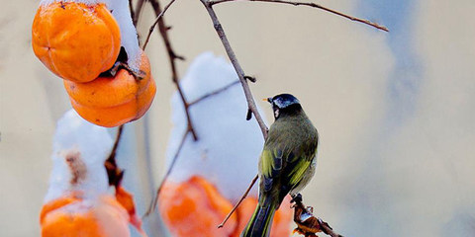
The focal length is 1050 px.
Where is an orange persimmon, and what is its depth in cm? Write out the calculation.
Location: (114, 97)
Endpoints: (72, 106), (155, 87)
Span in pixels = √((155 - 72)² + (106 - 87)²) = 85 px
Actual span ≈ 7.0 cm
Distance = focal length · actual span / span in pixels = 1050 · 7.0 / 85 = 86.5 cm
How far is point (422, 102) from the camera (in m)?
1.15
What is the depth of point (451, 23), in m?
1.16
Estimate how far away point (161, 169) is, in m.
0.94
